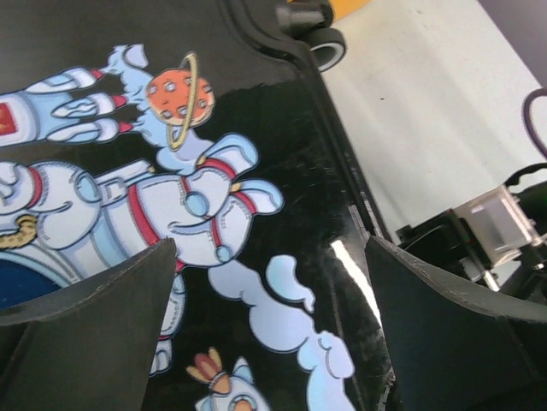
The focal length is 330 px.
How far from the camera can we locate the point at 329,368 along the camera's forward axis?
6.97 inches

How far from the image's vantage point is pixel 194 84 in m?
0.217

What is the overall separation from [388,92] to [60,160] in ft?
1.739

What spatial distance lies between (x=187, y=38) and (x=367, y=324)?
0.221 meters

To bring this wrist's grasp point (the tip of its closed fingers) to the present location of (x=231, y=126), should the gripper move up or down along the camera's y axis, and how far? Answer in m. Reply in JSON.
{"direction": "up", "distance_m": 0.055}

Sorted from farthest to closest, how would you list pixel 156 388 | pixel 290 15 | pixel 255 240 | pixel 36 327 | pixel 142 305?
pixel 290 15
pixel 255 240
pixel 156 388
pixel 142 305
pixel 36 327

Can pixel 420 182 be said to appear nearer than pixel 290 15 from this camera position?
No

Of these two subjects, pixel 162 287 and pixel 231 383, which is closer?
pixel 162 287

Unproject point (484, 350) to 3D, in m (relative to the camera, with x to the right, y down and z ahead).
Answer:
(0.039, 0.033, 0.062)

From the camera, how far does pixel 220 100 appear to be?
8.63 inches

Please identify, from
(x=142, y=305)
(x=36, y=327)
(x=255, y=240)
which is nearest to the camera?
(x=36, y=327)

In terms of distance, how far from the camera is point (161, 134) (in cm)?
19.9

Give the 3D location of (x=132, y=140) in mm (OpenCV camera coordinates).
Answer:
(-91, -25, 192)

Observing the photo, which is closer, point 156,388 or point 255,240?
point 156,388

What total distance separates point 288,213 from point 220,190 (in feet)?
0.145

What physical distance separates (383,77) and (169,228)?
0.518 meters

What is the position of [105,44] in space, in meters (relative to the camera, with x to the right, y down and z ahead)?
(-0.114, -0.086, 0.206)

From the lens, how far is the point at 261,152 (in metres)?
0.215

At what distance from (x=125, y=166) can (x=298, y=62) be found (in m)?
0.148

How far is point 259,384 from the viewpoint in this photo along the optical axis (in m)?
0.164

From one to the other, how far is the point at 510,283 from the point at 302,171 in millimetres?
466

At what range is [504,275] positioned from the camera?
1.631 feet

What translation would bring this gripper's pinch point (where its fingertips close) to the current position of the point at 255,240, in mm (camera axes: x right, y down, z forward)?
(-16, 16, 43)

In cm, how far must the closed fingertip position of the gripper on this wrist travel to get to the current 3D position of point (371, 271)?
4.5

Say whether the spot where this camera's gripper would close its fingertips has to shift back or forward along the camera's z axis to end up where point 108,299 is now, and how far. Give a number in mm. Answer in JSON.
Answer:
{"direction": "back", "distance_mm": 64}

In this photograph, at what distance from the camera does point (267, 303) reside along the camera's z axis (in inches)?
7.13

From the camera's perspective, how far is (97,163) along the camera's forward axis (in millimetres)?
181
